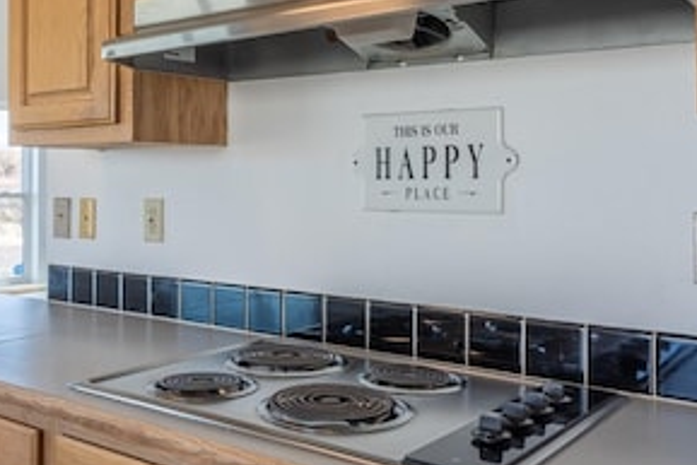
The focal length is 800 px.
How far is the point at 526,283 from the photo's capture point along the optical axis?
152 cm

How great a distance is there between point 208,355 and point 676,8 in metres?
1.06

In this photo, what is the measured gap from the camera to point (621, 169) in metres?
1.41

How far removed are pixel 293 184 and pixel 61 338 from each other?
63cm

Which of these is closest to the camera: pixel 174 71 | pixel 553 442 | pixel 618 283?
pixel 553 442

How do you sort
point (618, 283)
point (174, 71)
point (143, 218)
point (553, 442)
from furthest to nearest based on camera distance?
point (143, 218) → point (174, 71) → point (618, 283) → point (553, 442)

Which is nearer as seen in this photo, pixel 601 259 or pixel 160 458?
pixel 160 458

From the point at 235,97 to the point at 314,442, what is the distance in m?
1.01

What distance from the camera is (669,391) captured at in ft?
4.55

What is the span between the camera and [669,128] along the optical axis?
53.5 inches

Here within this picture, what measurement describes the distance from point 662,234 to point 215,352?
87cm

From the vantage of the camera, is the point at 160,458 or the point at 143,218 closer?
the point at 160,458

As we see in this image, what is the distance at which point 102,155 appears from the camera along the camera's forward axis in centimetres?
214

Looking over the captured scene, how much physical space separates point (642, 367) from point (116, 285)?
1323mm

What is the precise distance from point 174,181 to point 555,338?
1.01m

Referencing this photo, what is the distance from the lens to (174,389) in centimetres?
133

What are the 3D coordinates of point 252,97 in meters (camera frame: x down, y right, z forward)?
(-0.32, -0.23, 1.86)

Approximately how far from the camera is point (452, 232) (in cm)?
160

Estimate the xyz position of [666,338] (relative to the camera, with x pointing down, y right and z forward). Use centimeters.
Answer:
(17, 51, 139)

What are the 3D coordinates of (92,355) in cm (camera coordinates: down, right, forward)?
(25, -53, 162)

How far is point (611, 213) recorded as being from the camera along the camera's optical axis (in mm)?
1427

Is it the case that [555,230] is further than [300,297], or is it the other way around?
[300,297]

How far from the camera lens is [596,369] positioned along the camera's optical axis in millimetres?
1453
